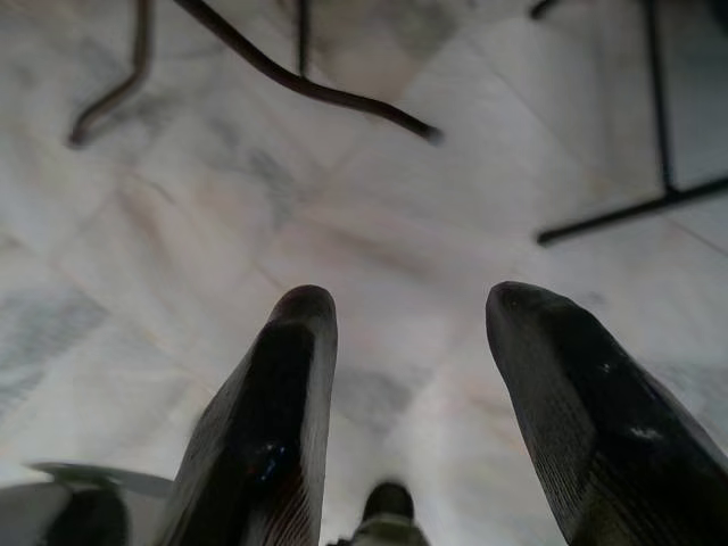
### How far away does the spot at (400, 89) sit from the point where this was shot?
81.4cm.

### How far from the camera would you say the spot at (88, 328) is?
73.8cm.

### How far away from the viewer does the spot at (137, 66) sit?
65.0cm.

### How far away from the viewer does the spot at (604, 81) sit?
81.6cm.

